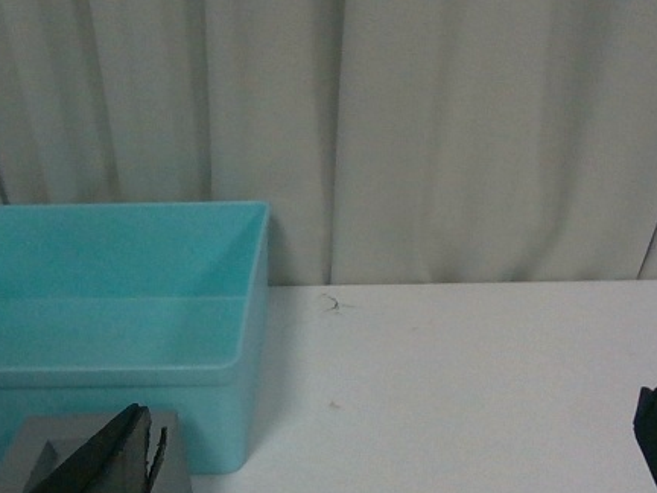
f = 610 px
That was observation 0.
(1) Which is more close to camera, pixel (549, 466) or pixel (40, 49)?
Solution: pixel (549, 466)
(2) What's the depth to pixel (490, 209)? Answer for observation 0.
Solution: 0.591 metres
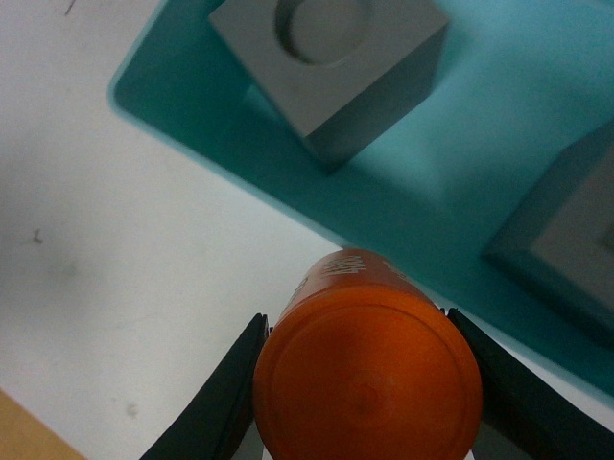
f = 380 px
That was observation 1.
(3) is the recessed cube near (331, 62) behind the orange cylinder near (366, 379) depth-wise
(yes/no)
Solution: yes
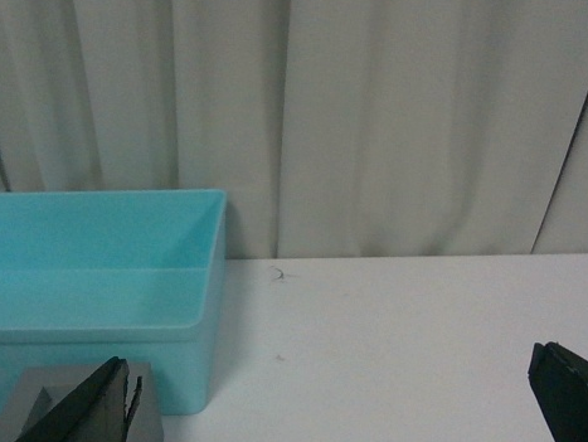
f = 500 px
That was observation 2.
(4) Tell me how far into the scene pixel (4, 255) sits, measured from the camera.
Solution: 0.577 metres
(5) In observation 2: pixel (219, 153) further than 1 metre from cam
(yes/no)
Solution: no
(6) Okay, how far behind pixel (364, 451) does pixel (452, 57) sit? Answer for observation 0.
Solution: 0.076 metres
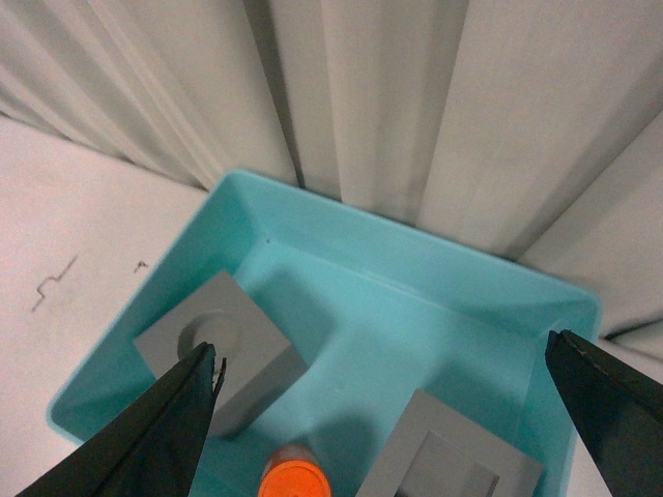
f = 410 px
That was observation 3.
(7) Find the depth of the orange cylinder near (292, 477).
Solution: 0.266 metres
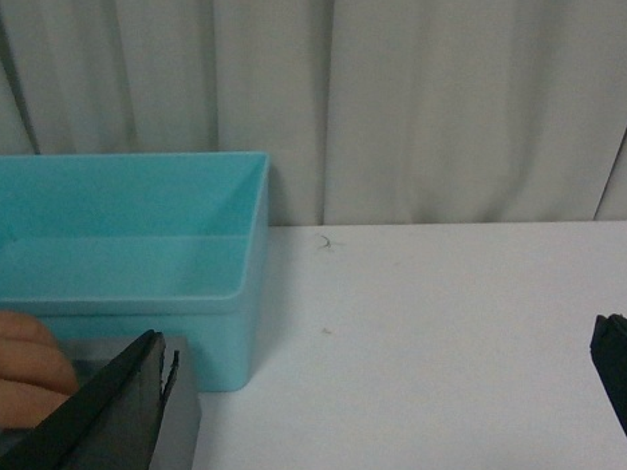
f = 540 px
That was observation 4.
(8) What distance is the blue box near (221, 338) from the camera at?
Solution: 0.382 metres
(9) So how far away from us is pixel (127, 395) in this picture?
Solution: 0.084 metres
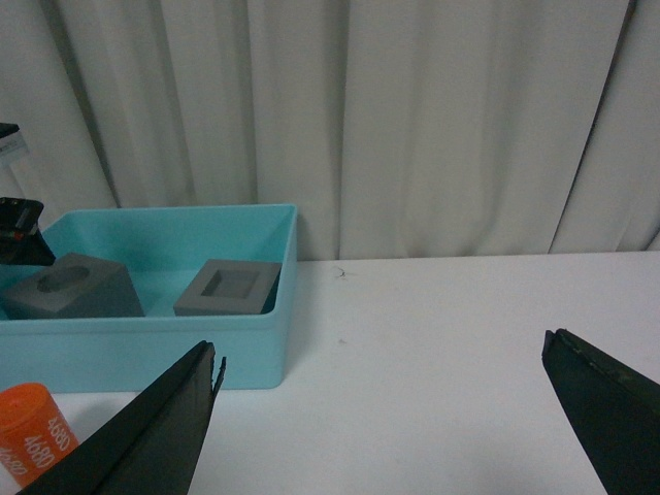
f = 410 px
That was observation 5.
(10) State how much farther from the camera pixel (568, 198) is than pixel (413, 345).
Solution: 0.108 metres
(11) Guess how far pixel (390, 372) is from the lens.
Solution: 0.435 metres
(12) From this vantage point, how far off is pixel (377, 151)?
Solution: 0.519 metres
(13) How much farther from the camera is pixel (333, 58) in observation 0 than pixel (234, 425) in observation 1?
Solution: 0.444 metres
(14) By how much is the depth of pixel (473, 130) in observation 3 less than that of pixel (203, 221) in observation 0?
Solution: 0.345 metres
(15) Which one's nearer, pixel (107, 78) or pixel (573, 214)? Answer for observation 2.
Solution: pixel (107, 78)
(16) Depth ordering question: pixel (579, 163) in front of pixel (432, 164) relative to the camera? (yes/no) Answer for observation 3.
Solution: yes
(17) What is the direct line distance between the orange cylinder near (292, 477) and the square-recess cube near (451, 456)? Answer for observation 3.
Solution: 0.104 metres
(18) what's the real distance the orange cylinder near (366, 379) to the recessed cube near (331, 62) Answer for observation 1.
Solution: 0.171 metres
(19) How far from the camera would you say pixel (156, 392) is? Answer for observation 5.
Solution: 0.079 metres
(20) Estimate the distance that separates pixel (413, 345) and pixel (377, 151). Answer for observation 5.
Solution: 0.243 metres
